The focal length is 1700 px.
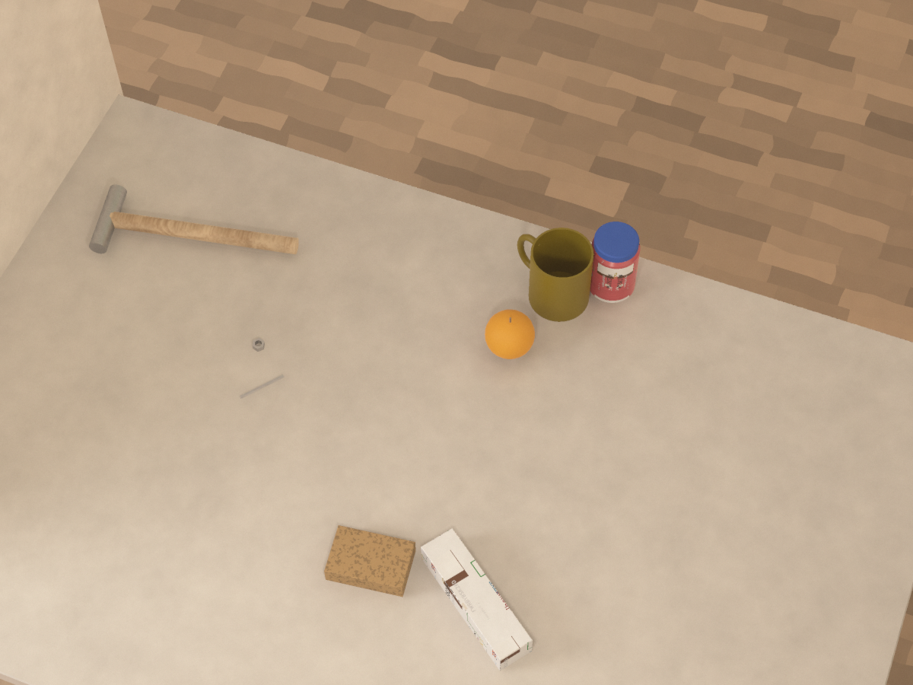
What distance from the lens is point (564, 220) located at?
3.686 metres

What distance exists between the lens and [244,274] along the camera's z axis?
2.517 m

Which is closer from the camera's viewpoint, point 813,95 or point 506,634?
point 506,634

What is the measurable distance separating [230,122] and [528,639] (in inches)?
77.81

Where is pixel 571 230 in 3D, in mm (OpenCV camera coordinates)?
(164, -159, 2419)

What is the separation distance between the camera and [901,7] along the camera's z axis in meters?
4.005

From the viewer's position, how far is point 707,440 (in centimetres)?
236.4

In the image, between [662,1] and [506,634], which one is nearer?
[506,634]

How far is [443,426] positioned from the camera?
2.378m

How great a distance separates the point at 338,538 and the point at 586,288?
1.674 ft

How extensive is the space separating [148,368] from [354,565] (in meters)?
0.445

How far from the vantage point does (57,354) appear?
2.446m

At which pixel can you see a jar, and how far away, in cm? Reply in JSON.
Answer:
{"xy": [615, 262], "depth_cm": 239.5}

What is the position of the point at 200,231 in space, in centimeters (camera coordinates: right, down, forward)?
(-38.1, -16.5, 253.0)

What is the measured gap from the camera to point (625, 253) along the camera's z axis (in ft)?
7.836

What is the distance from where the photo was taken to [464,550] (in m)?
2.236

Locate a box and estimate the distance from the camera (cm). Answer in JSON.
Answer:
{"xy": [370, 561], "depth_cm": 223.9}

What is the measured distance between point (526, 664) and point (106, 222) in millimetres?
921

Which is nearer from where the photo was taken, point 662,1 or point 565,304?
point 565,304
